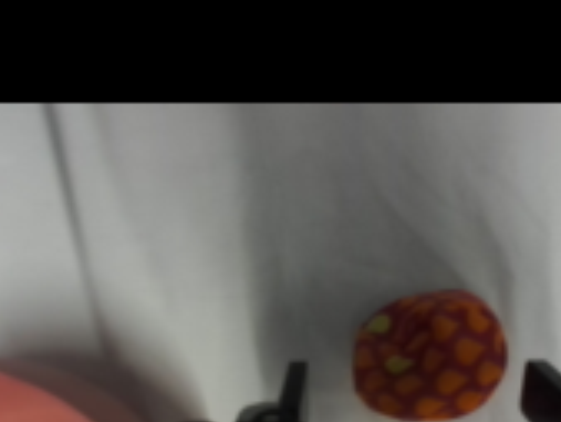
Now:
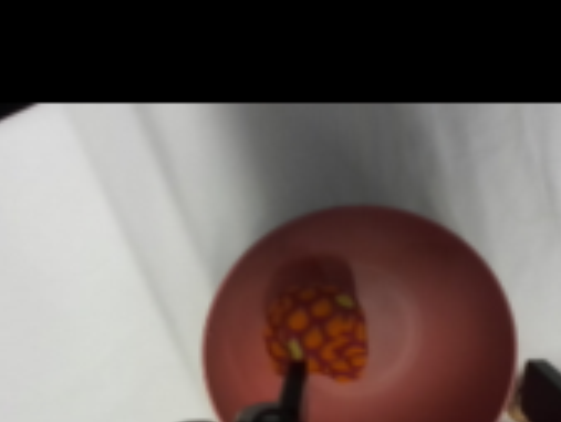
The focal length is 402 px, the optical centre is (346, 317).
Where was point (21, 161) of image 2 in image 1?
out of view
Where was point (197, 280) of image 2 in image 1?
out of view
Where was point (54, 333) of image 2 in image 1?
out of view
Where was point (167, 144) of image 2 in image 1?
out of view
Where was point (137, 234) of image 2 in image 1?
out of view
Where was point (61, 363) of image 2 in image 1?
out of view
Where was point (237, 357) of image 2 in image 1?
out of view
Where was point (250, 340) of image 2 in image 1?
out of view
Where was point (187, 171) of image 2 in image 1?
out of view
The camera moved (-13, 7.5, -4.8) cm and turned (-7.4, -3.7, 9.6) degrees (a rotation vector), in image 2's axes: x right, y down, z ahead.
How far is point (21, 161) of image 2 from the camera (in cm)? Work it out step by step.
Same point in image 1: out of view, so can't triangulate
Depth ≈ 25.2 cm
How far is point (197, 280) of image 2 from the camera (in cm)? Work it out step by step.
Same point in image 1: out of view, so can't triangulate
Depth ≈ 27.0 cm
